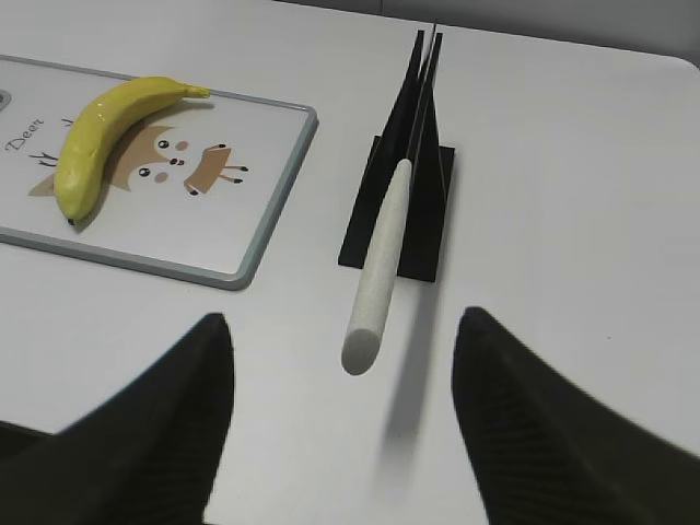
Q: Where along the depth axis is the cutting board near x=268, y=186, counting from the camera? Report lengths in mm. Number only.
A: 460
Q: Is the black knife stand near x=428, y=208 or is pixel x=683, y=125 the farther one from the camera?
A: pixel x=683, y=125
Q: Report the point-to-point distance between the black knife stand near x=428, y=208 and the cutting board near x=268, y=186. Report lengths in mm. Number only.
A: 137
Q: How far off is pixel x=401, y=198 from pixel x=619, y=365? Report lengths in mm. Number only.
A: 200
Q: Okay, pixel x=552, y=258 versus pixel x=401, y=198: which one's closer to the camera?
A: pixel x=401, y=198
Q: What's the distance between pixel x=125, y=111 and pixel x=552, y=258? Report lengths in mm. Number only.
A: 382
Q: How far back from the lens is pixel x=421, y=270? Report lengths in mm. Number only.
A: 412
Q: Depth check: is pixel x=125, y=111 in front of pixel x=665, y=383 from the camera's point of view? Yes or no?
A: No.
